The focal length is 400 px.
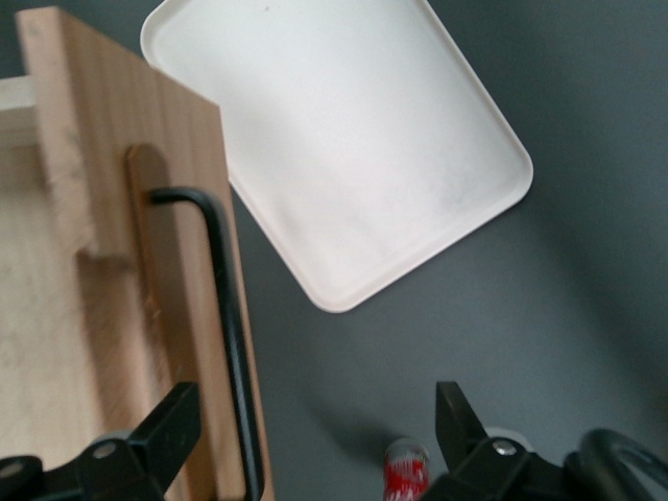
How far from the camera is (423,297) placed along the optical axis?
440 millimetres

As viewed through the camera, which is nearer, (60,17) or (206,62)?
(60,17)

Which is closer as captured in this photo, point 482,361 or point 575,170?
point 575,170

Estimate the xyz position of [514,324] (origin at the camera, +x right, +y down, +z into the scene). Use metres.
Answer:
(0.188, 0.079, 0.430)

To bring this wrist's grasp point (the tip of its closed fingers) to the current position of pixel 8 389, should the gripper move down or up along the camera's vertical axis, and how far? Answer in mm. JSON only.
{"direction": "down", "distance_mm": 43}

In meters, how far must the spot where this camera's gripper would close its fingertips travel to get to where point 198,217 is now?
0.113

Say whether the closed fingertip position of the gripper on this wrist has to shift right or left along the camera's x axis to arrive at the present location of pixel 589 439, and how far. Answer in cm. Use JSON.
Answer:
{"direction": "right", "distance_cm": 7.6}

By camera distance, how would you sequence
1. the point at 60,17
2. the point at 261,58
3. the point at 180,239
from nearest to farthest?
the point at 60,17, the point at 180,239, the point at 261,58

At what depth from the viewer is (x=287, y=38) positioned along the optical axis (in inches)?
16.47

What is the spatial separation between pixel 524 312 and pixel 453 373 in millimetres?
102

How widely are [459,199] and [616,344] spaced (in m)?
0.225

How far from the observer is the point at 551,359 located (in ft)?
1.410

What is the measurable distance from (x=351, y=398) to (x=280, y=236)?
206mm

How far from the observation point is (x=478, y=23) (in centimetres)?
39.2

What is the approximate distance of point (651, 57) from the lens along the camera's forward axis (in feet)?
1.235

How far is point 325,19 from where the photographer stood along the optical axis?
1.346 feet

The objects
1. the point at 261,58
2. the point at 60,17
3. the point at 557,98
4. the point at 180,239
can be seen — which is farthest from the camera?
the point at 261,58

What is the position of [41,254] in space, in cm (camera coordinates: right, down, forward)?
(-19.3, 0.2, 25.8)

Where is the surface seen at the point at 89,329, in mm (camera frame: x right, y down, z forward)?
(-85, 27, 136)

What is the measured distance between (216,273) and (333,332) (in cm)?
31.0

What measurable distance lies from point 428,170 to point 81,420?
1.196ft

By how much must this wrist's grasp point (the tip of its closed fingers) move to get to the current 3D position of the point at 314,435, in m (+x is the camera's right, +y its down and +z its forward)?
(-0.020, 0.170, 0.328)

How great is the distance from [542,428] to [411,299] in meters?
0.205

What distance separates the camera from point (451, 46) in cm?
39.7

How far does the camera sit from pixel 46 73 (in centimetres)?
13.1

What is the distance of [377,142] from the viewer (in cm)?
42.1

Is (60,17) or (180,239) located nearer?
(60,17)
